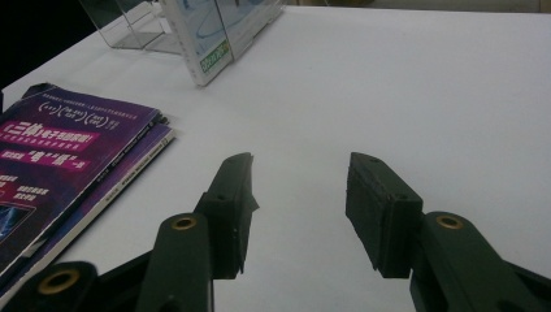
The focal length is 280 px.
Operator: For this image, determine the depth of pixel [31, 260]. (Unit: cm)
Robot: about 18.7 cm
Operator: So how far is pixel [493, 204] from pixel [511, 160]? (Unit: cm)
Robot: about 4.0 cm
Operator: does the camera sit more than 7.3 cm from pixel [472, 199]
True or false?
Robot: true
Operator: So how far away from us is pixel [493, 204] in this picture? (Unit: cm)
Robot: about 17.0 cm
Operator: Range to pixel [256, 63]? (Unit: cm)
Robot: about 31.9 cm
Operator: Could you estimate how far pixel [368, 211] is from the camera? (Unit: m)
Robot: about 0.084 m
